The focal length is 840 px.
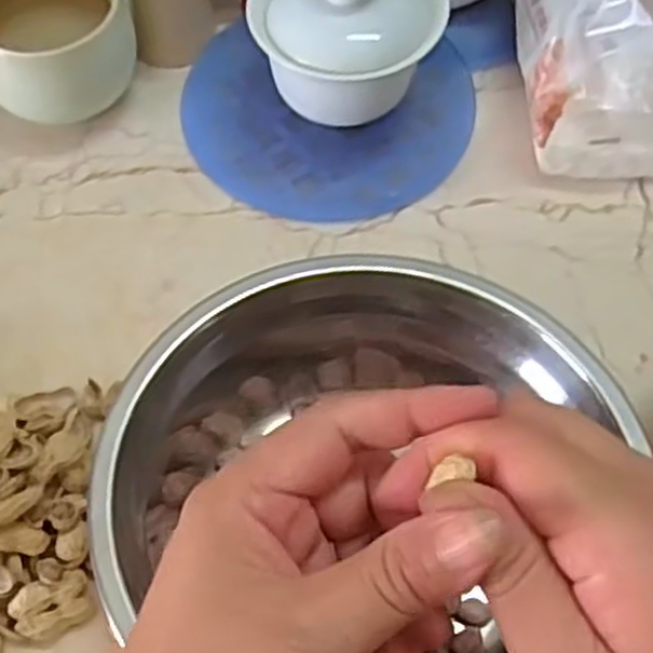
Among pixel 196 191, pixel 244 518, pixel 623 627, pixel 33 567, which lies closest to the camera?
pixel 623 627

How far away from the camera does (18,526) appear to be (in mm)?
305

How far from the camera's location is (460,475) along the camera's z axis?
0.203 meters

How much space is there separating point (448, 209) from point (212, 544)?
0.275 meters

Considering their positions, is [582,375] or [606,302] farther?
[606,302]

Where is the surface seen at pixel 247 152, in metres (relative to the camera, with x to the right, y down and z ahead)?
(-0.042, -0.091, 0.451)

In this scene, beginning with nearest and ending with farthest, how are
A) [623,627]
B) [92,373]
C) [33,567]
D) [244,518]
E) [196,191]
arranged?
[623,627]
[244,518]
[33,567]
[92,373]
[196,191]

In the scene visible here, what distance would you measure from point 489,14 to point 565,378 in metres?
0.268

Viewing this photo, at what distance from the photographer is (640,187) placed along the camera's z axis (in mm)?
450

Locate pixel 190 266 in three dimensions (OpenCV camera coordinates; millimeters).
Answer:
(-67, -29, 412)

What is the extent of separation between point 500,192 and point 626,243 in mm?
65

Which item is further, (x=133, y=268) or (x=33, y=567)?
(x=133, y=268)

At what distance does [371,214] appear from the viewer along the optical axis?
17.04 inches

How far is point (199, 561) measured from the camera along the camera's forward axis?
0.661ft

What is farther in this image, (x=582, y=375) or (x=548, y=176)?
(x=548, y=176)

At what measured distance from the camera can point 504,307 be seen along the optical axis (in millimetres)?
331

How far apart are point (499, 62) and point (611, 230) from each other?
0.121 meters

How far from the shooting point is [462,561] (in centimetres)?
18.8

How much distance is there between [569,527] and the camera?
0.635 feet

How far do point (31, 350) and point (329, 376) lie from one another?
0.141 meters

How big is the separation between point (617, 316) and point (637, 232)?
0.169ft

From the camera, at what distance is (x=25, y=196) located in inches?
16.94

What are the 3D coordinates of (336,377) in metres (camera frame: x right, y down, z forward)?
(0.004, 0.024, 0.390)
